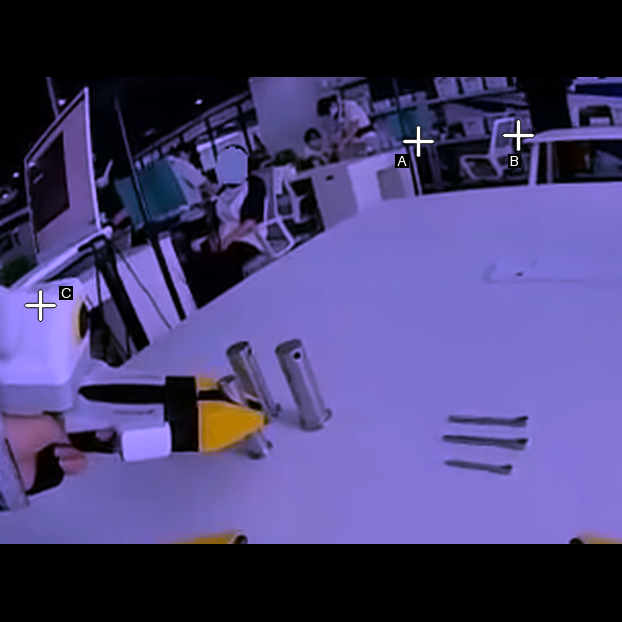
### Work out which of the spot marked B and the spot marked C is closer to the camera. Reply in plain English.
That would be the spot marked C.

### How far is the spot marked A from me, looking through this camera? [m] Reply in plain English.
Close to 4.07 metres.

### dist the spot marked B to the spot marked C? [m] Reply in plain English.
approx 5.05 metres

